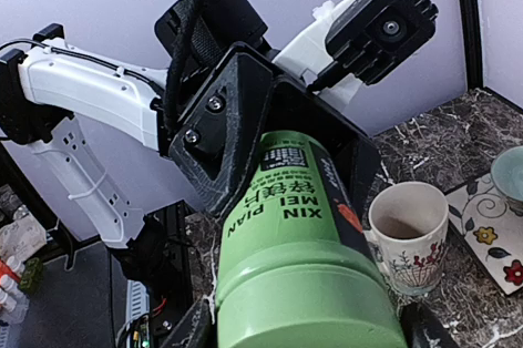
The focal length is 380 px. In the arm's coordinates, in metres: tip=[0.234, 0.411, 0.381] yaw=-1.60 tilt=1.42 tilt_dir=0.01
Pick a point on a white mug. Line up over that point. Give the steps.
White mug: at (408, 215)
Going straight down, the gripper lands at: (309, 323)
Error right in the picture ≈ 0.060 m
Error up in the picture ≈ 0.275 m
Picture right, in the arm's axes = (cos(yaw), sin(yaw)) = (cos(-1.60), sin(-1.60)) = (-0.029, -1.000)
Picture up, in the arm's axes = (-sin(yaw), cos(yaw)) = (1.000, -0.029)
Move = error right × picture right + error up × picture up = 0.060 × (-0.029, -1.000) + 0.275 × (1.000, -0.029) = (0.273, -0.068) m
Target = tip + move = (0.234, 0.411) + (0.273, -0.068) = (0.507, 0.343) m
Distance to move = √(0.273² + (-0.068)²) = 0.281 m
Lined up before the move (within 0.02 m)? 0.281 ≥ 0.02, so no
